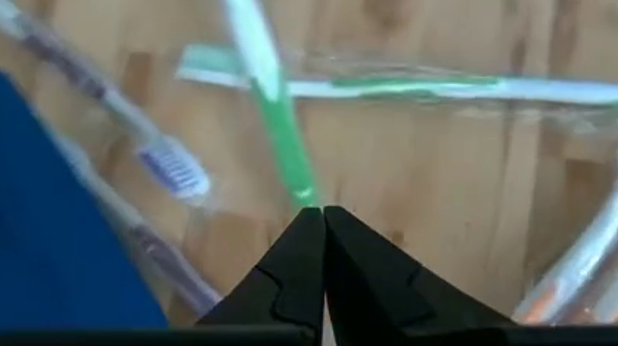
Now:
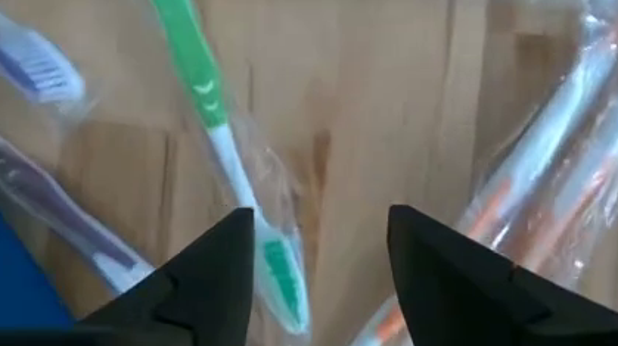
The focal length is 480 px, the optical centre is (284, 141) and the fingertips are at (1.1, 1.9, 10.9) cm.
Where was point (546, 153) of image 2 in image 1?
[586, 268]
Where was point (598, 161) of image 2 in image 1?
out of view
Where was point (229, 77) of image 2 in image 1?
[321, 182]
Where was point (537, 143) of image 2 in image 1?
[579, 259]
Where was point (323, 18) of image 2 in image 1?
[400, 140]
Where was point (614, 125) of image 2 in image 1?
out of view
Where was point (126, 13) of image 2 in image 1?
[244, 127]
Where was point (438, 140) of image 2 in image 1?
[492, 248]
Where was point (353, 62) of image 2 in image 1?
[423, 176]
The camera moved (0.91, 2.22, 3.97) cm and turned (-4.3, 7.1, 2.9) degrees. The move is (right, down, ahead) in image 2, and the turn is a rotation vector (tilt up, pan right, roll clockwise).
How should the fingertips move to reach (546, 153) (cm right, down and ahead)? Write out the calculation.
Match in image 1: (586, 268)
Lens distortion: small
Corrected for the turn = (586, 268) rotated by (4.3, -7.1, -2.9) degrees = (509, 210)
Shift in y = 210 − 153 = 57 px
Pixels from centre = 210 − 141 = 69 px
Depth = (focal length × move down − pixels from centre × move ahead) / shift = (480 × 2.22 − 69 × 3.97) / 57 = (1065.6 − 273.93) / 57 = 791.67 / 57 = 13.9 cm
Right of the camera = (x − centre x) × depth / focal length = (546 − 284) × 13.9 / 480 = 7.6 cm
Down from the camera = (y − centre y) × depth / focal length = (153 − 141) × 13.9 / 480 = 0.3 cm
From the fingertips = (right, down, depth) − fingertips = (7.6, 0.3, 13.9) − (1.1, 1.9, 10.9) = (6.5, -1.6, 3.0) cm
Between the fingers? no
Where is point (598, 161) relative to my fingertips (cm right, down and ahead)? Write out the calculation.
Match in image 1: out of view, so can't triangulate
Depth by eye ≈ 13.3 cm
Right of the camera = (x − centre x) × depth / focal length = (598 − 284) × 13.3 / 480 = 8.7 cm
Down from the camera = (y − centre y) × depth / focal length = (161 − 141) × 13.3 / 480 = 0.6 cm
From the fingertips = (right, down, depth) − fingertips = (8.7, 0.6, 13.3) − (1.1, 1.9, 10.9) = (7.6, -1.3, 2.4) cm
Between the fingers? no
